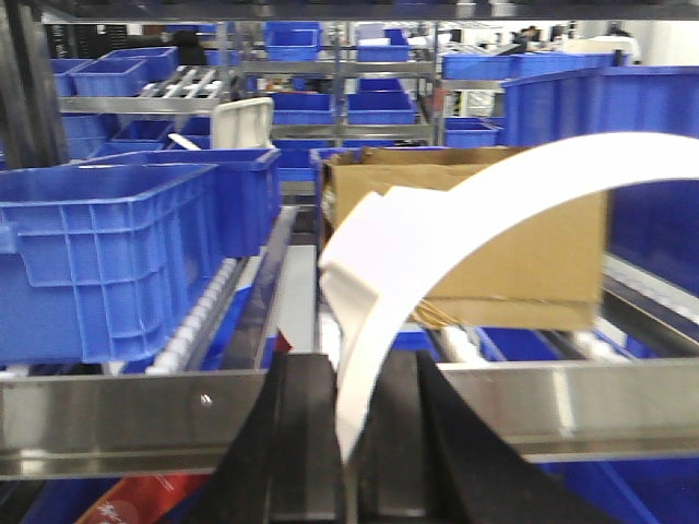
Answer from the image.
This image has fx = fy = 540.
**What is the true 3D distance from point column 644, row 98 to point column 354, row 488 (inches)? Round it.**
36

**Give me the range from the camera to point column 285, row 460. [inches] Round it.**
3

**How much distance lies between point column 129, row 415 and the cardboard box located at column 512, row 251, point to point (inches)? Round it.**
16

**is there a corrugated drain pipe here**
no

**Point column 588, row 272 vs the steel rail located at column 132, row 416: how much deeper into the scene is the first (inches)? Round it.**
5

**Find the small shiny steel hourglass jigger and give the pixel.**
not in the image

